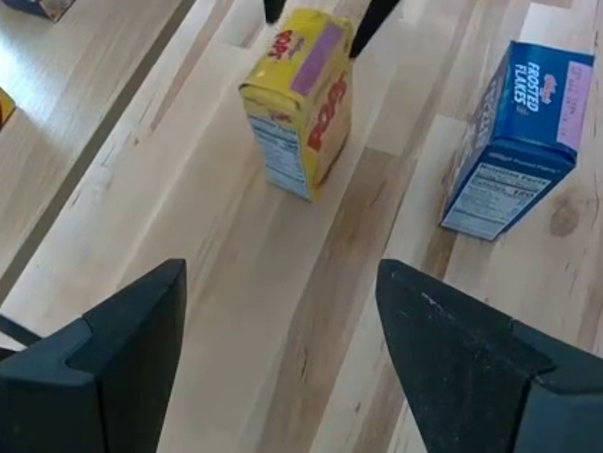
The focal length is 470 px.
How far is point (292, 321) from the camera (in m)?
0.34
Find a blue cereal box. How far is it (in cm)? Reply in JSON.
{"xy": [519, 153], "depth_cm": 23.6}
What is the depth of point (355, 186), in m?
0.37
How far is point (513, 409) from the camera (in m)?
0.06
